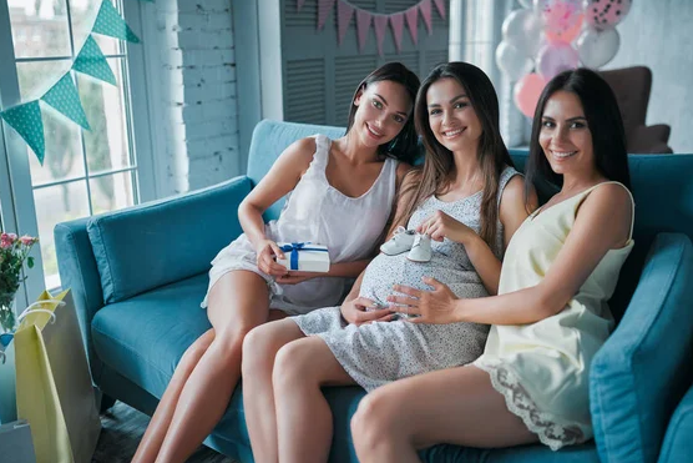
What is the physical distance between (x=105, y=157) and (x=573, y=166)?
2070 millimetres

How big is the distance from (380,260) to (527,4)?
2964mm

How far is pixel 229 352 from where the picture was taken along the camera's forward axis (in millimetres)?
1643

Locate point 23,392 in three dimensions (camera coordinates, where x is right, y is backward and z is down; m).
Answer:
(-0.80, -1.65, 0.40)

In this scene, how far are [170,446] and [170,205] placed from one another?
0.88m

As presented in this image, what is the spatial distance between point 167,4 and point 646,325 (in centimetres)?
239

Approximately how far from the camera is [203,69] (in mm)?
2984

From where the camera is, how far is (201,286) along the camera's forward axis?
7.07 feet

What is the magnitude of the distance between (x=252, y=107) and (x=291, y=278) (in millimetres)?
1493

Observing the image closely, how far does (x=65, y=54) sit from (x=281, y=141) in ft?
3.26

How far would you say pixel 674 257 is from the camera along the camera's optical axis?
1386 millimetres

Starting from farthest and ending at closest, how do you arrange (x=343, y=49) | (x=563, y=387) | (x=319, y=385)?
(x=343, y=49) > (x=319, y=385) > (x=563, y=387)

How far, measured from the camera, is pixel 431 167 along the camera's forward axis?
1.86 m

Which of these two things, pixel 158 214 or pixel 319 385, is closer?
pixel 319 385

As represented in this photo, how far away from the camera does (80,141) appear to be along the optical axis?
2.76m

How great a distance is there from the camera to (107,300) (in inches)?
81.7

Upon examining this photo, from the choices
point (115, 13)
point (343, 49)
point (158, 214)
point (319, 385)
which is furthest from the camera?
point (343, 49)

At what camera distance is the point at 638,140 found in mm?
3622

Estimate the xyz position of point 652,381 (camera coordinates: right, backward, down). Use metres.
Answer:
(0.53, -1.14, 0.26)

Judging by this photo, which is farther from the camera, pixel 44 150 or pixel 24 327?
pixel 44 150

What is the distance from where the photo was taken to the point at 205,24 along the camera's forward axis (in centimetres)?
296

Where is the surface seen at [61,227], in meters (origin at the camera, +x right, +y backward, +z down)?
(-0.87, -2.03, -0.01)
